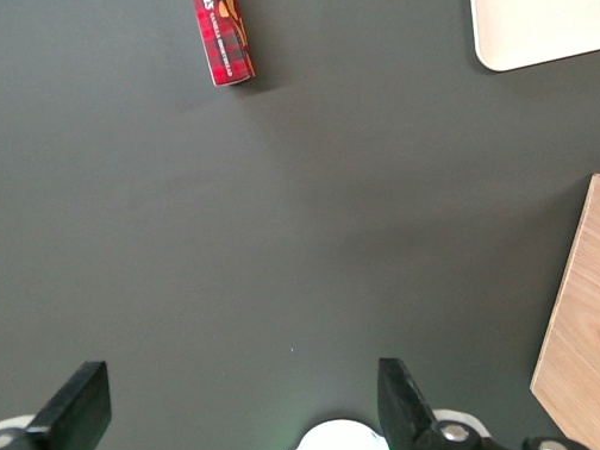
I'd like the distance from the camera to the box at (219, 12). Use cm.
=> Maybe 48.5 centimeters.
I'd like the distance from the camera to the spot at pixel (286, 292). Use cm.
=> Maybe 70.6 centimeters.
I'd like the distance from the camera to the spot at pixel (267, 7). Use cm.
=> Maybe 58.1 centimeters.
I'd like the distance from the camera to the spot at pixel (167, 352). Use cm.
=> Maybe 73.8 centimeters.
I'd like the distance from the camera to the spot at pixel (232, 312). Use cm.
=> Maybe 71.6 centimeters.
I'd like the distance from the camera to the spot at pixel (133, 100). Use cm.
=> Maybe 61.5 centimeters.
